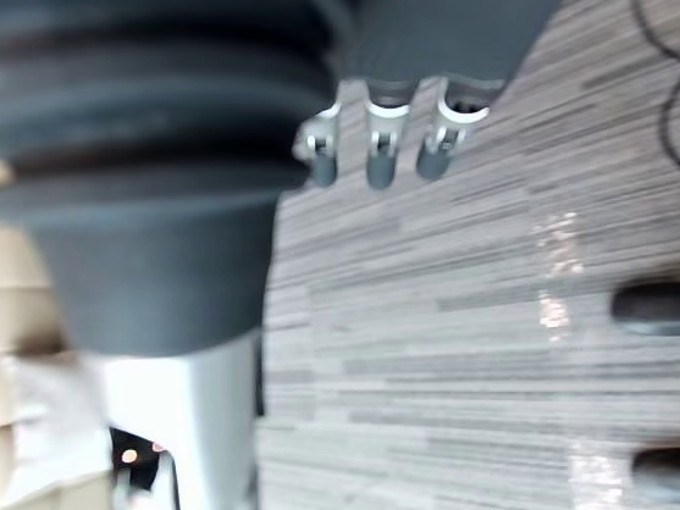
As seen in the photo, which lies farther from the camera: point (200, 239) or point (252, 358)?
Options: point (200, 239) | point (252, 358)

point (252, 358)

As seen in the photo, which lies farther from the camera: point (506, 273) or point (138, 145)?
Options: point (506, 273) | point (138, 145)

point (506, 273)

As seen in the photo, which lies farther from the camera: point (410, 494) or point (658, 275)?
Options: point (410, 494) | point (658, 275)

point (410, 494)

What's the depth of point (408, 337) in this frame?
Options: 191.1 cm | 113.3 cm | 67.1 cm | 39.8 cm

67.1 cm

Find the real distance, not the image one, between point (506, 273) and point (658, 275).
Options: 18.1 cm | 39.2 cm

18.1 cm

